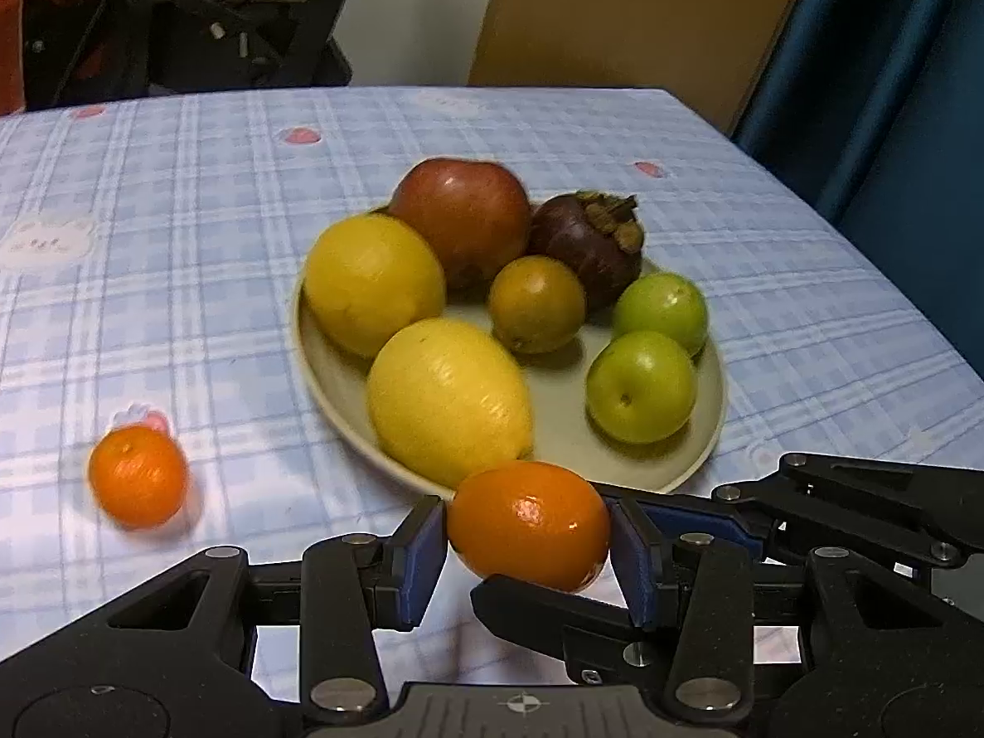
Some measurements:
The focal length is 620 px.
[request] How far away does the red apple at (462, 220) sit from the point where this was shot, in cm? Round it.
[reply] 26 cm
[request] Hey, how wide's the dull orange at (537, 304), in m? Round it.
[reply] 0.04 m
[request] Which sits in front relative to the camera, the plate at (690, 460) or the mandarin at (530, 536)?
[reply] the mandarin
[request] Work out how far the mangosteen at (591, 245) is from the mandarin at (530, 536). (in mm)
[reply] 179 mm
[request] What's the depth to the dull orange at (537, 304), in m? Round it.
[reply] 0.26 m
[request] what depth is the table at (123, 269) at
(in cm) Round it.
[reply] 26 cm
